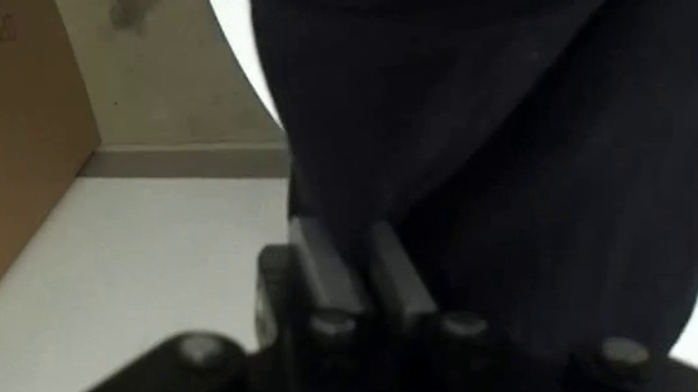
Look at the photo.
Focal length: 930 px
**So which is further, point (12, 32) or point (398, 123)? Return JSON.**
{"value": "point (12, 32)"}

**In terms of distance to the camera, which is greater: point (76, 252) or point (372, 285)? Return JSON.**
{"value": "point (76, 252)"}

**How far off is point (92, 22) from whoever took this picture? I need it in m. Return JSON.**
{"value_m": 1.63}

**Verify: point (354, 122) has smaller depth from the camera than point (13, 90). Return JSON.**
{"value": true}

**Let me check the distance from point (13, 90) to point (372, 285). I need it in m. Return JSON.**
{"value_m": 1.46}

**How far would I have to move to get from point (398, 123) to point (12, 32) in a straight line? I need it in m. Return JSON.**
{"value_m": 1.48}

